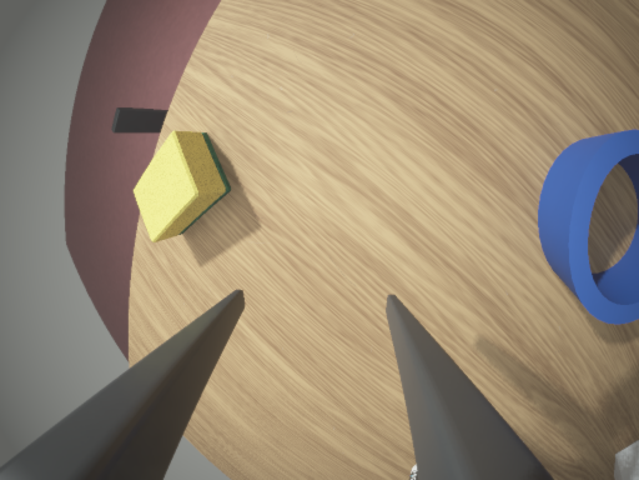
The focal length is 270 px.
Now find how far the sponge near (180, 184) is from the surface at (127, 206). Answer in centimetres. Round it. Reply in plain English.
Approximately 234 cm.
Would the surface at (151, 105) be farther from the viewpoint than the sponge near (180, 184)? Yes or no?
yes
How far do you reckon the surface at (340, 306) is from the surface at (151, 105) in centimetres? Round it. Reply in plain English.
The distance is about 206 cm.
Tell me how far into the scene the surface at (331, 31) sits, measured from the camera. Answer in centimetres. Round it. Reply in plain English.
15 cm or so.
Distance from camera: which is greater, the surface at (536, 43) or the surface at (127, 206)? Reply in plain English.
It would be the surface at (127, 206).
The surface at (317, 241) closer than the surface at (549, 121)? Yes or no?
no
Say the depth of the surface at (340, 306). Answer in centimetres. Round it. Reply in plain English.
That's 20 cm.
